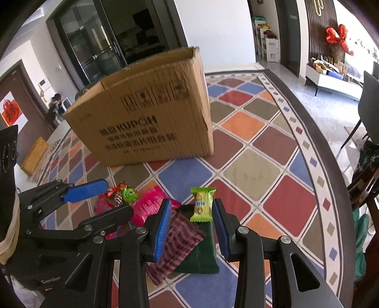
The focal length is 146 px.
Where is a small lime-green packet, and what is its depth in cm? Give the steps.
Position in the image: (202, 203)
Opposite edges: (202, 222), (203, 187)
Size in the image = sqrt((203 - 202)^2 + (222 - 187)^2) = 35 px
True size ≈ 4.1 cm
Distance from the camera = focal length * true size / size in the image = 146 * 4.1 / 35 = 17.1 cm
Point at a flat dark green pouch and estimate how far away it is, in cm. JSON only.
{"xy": [201, 255], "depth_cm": 14.1}
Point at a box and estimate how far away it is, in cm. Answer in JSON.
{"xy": [142, 118], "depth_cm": 17.4}
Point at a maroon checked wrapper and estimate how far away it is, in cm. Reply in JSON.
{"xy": [175, 242], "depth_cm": 15.1}
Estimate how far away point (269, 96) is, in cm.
30.3
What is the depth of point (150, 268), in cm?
14.2
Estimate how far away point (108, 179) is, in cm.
26.1
